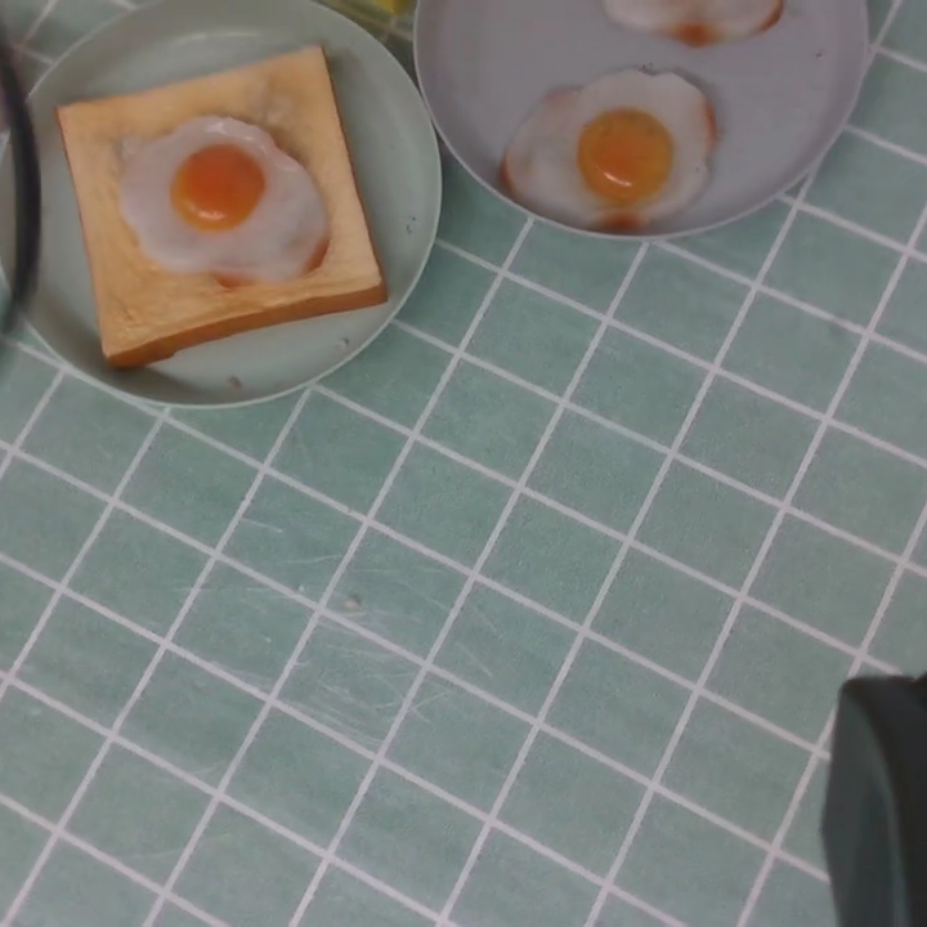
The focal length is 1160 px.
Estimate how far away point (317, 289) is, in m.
0.475
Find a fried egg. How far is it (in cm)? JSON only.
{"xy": [613, 139], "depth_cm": 49.3}
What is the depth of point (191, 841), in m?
0.447
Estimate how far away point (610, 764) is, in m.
0.443
